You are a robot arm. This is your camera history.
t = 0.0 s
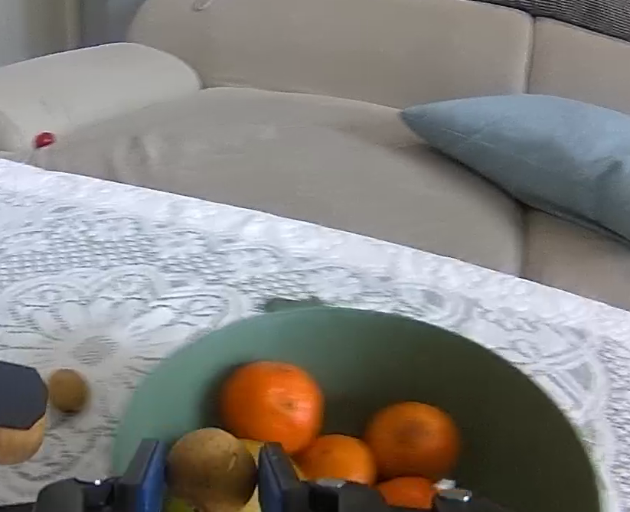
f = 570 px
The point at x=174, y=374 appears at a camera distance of 24.5 cm.
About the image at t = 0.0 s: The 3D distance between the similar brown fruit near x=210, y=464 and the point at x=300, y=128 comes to 79.4 cm.
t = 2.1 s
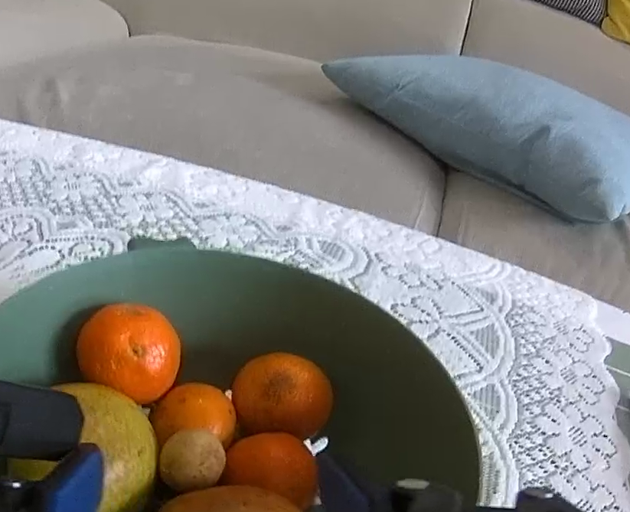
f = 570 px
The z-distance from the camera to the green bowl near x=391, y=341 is 25.1 cm.
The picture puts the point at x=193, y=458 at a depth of 20.4 cm.
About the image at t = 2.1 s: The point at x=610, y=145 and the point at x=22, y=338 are 65.5 cm apart.
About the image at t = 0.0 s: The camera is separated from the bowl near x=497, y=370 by 26.7 cm.
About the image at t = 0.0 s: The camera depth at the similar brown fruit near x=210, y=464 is 12.5 cm.
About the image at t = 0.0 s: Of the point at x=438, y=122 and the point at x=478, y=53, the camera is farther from the point at x=478, y=53.
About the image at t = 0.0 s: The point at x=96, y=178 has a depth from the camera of 66.6 cm.
